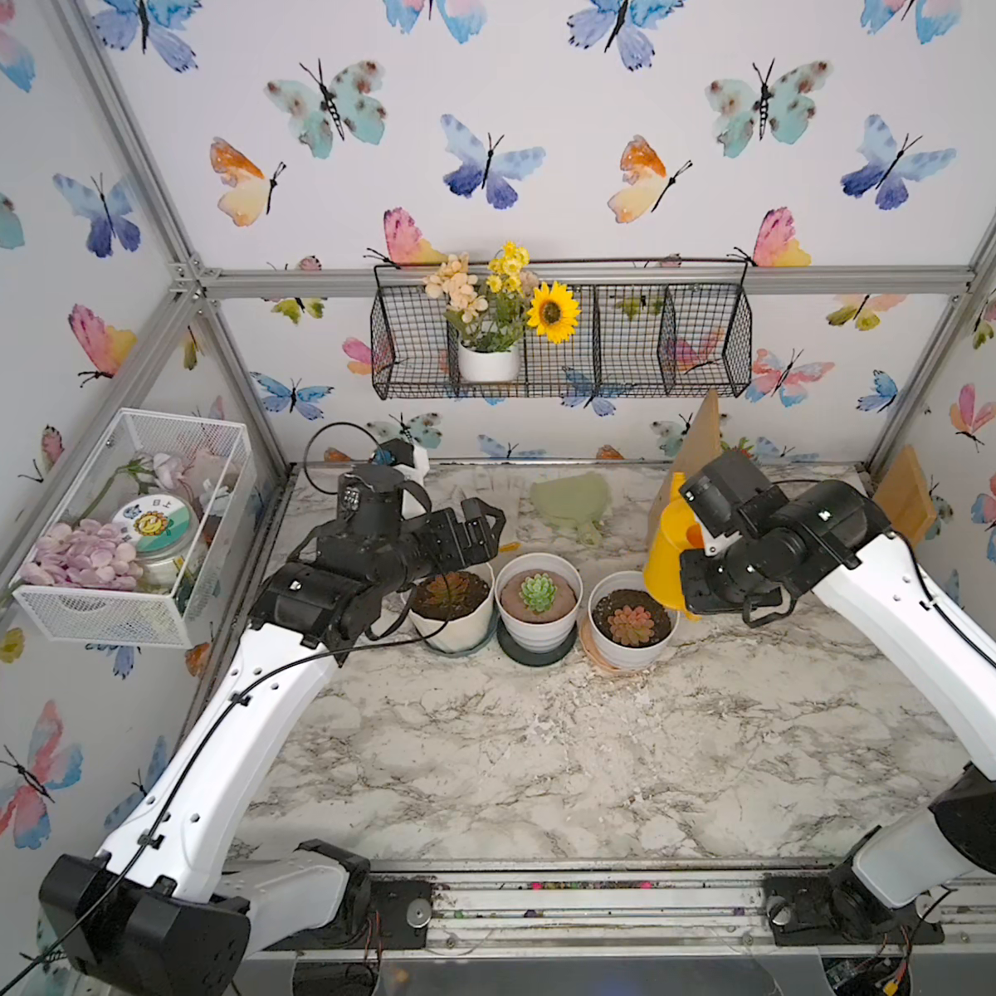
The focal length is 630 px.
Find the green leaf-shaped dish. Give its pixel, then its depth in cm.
(581, 501), 118.9 cm
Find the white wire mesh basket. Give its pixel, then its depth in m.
(129, 557), 0.629 m
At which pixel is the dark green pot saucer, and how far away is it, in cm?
(530, 657), 95.6 cm
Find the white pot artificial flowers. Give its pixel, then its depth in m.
(494, 310), 0.876 m
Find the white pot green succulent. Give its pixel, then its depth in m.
(539, 594), 0.917 m
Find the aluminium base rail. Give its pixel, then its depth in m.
(470, 916), 0.763 m
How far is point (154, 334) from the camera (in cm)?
85.7
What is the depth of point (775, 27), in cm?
73.7
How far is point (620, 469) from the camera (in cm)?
125.1
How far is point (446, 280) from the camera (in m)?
0.848
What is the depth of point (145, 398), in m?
0.810
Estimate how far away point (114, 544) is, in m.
0.626
